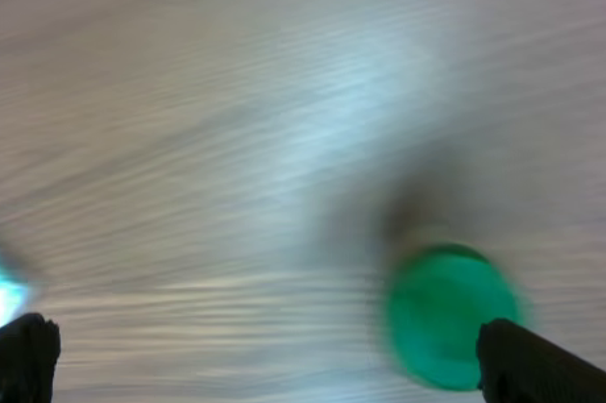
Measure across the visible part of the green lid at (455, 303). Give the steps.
Physical size ≈ 6.4 cm
Endpoints: (409, 371), (486, 259)
Apparent size = sqrt((486 - 409)^2 + (371 - 259)^2) = 136 px
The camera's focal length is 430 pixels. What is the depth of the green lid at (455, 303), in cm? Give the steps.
Distance = focal length * physical size / apparent size = 430 * 6.4 / 136 = 20.2 cm
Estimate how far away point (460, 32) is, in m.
0.262
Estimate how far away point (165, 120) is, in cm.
31.0
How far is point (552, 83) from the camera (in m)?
0.254
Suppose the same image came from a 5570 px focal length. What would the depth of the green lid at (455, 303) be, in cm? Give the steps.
Distance = focal length * physical size / apparent size = 5570 * 6.4 / 136 = 262.1 cm
